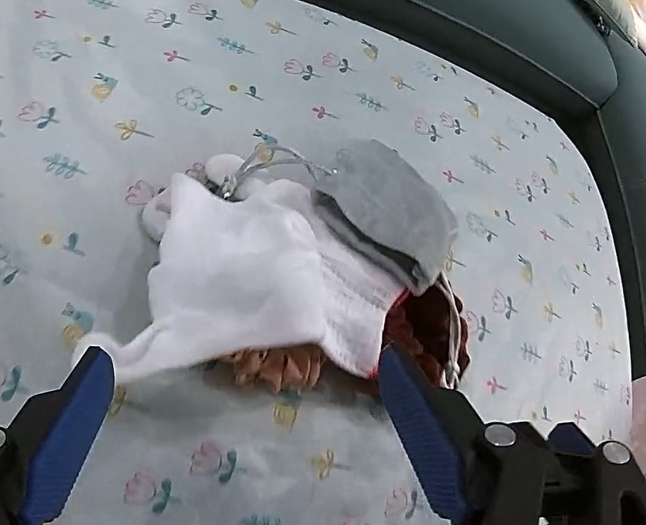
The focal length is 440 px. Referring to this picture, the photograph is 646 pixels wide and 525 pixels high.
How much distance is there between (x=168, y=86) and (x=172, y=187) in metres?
0.077

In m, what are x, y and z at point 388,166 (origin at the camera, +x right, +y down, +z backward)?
(0.038, -0.053, -0.241)

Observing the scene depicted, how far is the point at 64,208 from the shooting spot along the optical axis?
6.83 inches

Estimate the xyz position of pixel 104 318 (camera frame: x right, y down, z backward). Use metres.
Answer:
(-0.091, 0.025, -0.167)

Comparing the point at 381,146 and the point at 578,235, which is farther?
the point at 578,235

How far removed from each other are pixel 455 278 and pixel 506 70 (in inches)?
27.28

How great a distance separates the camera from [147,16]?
23.2cm

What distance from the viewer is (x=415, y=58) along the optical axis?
0.322 meters

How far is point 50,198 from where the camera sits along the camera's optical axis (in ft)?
0.564

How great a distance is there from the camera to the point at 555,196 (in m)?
0.336

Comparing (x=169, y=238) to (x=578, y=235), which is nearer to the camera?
(x=169, y=238)

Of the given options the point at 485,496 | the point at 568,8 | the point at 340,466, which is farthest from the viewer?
the point at 568,8

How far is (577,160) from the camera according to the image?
0.383m

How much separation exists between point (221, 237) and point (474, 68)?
77.7 cm

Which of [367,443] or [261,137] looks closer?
[367,443]

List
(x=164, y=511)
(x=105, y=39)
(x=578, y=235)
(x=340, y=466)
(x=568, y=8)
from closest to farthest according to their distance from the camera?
1. (x=164, y=511)
2. (x=340, y=466)
3. (x=105, y=39)
4. (x=578, y=235)
5. (x=568, y=8)

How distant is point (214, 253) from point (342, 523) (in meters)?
0.137

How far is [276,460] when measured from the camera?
177mm

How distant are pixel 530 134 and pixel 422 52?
0.124m

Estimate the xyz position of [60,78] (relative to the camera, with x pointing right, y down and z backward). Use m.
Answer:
(-0.141, -0.101, -0.193)

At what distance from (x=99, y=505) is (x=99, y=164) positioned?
0.157 metres

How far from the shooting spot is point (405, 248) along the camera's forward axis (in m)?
0.192

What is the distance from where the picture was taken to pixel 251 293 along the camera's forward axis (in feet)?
0.497
